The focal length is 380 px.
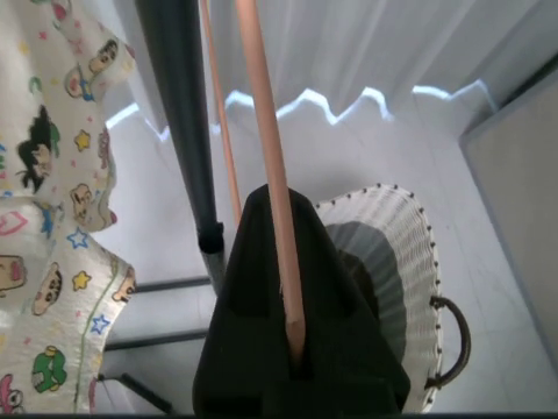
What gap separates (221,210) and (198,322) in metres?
0.33

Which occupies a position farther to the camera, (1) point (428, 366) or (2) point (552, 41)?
(2) point (552, 41)

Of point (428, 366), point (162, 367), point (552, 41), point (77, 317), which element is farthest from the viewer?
point (552, 41)

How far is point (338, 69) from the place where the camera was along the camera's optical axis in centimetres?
114.4

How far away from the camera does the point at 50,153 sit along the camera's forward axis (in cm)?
28.6

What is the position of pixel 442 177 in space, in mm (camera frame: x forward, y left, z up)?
(1273, -529, 105)

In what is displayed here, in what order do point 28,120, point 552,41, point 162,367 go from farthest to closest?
point 552,41
point 162,367
point 28,120

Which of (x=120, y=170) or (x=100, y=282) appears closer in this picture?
(x=100, y=282)

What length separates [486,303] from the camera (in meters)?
1.16

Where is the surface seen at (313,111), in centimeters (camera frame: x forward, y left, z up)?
(128.9, -11.3, 33.5)

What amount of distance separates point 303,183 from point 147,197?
0.49m

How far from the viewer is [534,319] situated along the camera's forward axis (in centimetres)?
115.3

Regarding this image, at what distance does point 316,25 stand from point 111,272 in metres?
0.82

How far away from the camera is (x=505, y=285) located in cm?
118.2

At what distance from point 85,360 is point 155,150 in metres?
0.85

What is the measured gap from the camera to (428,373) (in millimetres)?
629

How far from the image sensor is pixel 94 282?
418 mm

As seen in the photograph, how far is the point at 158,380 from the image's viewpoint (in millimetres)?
968

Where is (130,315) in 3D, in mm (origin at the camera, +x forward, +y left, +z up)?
(1007, 412, -295)

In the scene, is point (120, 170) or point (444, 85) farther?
point (444, 85)

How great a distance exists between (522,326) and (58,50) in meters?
1.31

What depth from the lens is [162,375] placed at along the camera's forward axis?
0.97m

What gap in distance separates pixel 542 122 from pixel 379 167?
44.1 cm
